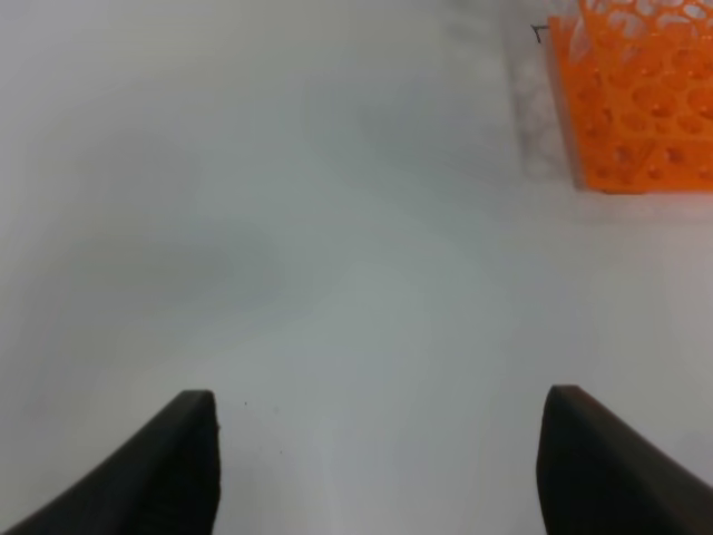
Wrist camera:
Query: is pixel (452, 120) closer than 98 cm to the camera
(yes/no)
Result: Yes
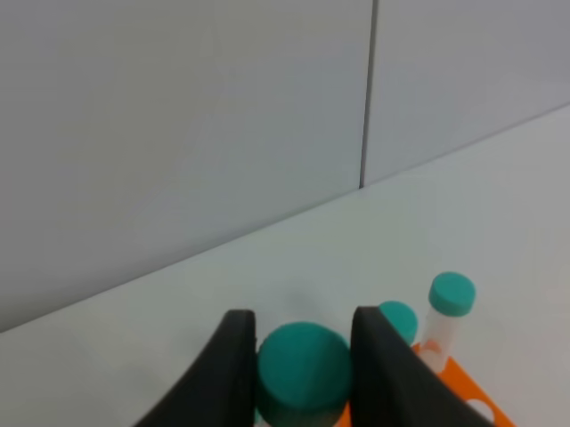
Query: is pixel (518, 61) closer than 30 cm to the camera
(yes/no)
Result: No
